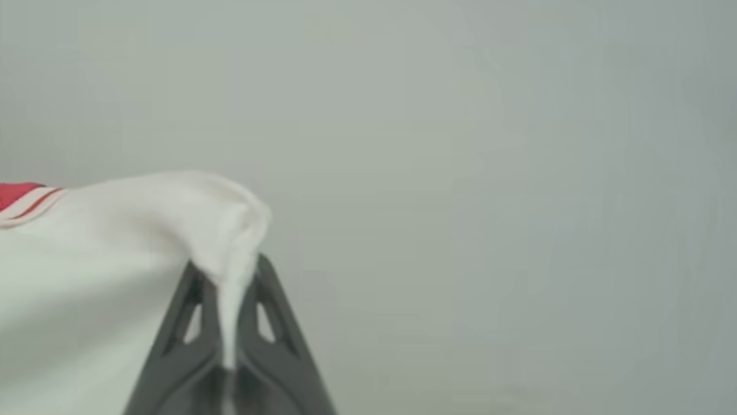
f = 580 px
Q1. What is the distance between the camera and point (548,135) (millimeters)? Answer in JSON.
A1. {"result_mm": 517}

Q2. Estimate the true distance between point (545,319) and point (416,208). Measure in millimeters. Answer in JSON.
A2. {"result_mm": 158}

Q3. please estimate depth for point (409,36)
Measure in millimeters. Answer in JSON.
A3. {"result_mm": 489}

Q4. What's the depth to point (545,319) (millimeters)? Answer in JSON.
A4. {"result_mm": 567}

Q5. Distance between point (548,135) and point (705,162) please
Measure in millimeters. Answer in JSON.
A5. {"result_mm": 116}

